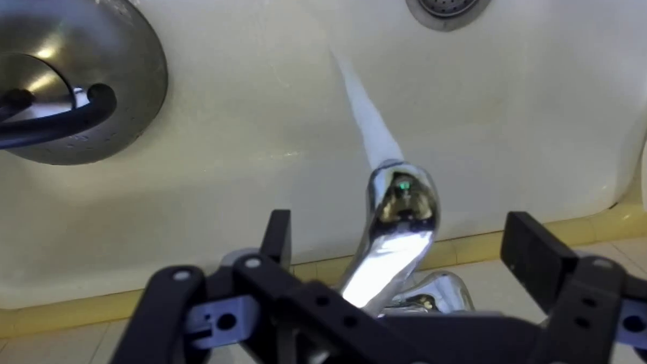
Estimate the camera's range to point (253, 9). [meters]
The camera is 0.452 meters from point (253, 9).
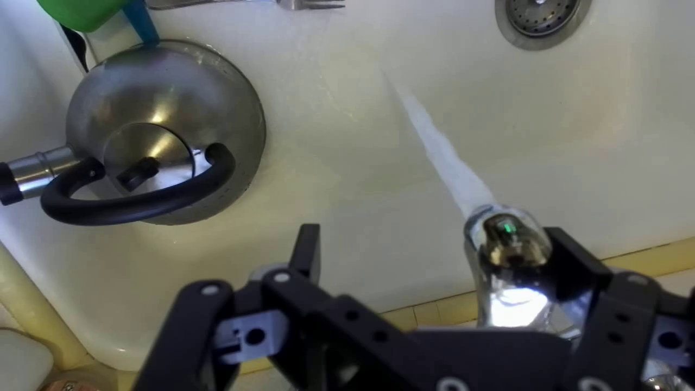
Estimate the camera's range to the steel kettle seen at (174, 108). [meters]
The camera is 0.374 meters from the steel kettle seen at (174, 108).
